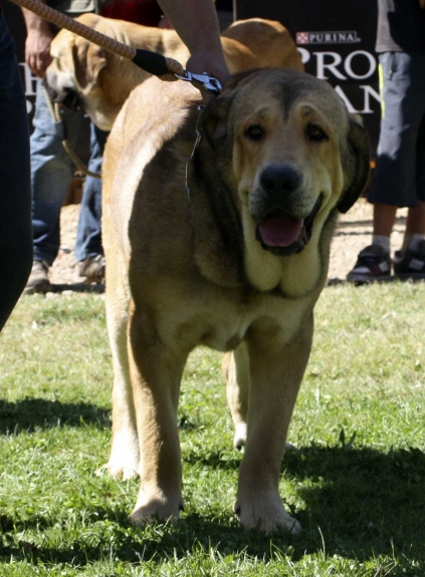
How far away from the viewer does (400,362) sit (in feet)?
36.2

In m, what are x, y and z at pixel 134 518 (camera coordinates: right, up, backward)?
(-0.27, -0.80, -6.81)

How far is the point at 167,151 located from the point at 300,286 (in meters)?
0.78

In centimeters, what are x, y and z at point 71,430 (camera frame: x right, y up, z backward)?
(-65, -66, -900)

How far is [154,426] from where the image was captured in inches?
277

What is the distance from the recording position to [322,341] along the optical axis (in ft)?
39.5

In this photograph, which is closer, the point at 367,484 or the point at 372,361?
the point at 367,484

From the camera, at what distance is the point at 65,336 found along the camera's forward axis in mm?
12516

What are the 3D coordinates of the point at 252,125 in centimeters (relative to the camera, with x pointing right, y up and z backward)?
(14, 55, -660)

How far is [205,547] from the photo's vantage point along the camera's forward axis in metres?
6.19

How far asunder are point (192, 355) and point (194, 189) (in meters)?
4.72

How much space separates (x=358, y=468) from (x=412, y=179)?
7.33 meters

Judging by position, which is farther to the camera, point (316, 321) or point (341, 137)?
point (316, 321)

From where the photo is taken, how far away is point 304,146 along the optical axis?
655cm

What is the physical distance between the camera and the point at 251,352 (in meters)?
7.34

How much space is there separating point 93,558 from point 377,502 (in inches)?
58.4

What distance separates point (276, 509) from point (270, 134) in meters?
1.34

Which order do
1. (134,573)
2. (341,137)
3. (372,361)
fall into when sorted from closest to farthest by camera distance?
(134,573), (341,137), (372,361)

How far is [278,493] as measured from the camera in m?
7.14

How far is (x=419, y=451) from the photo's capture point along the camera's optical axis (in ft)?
26.6

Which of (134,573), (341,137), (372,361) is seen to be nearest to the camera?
(134,573)

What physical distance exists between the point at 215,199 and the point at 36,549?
147 cm

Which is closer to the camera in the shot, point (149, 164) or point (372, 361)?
point (149, 164)
